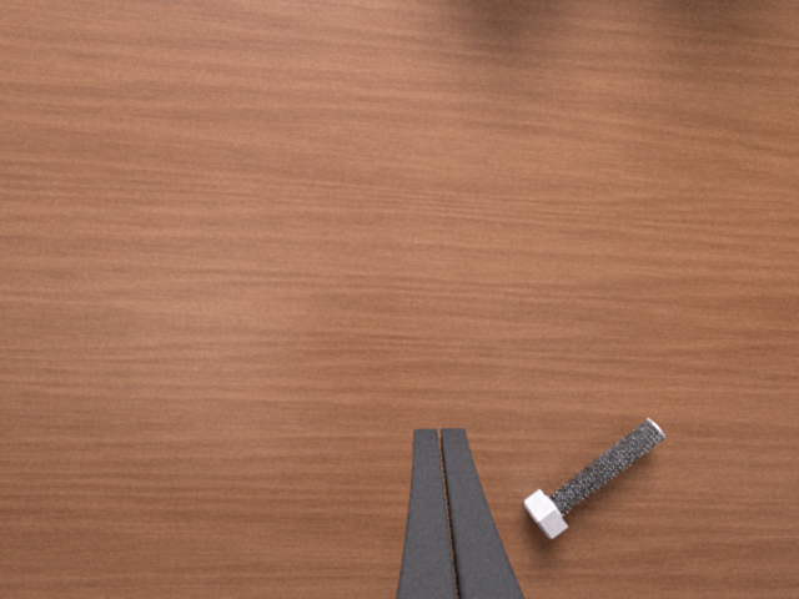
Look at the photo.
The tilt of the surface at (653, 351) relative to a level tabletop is 0 degrees.
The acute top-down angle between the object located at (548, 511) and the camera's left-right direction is 37 degrees.
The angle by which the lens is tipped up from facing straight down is 11 degrees.
